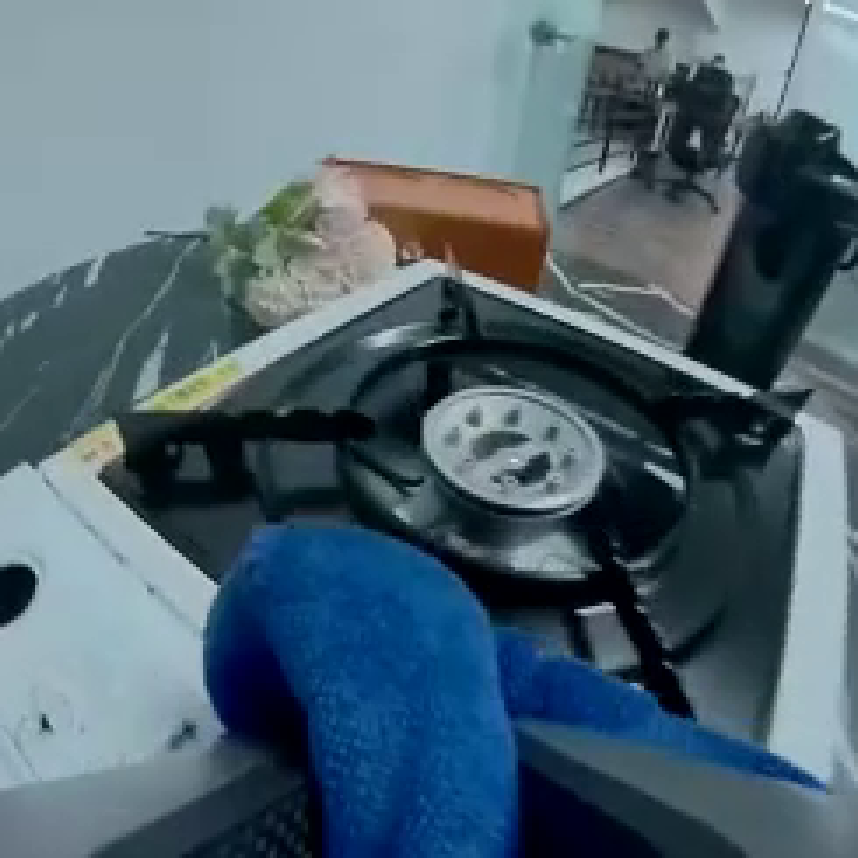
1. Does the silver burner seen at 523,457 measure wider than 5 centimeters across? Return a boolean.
True
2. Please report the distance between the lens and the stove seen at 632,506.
17.9 centimeters.
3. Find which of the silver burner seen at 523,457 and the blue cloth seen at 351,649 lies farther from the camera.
The silver burner.
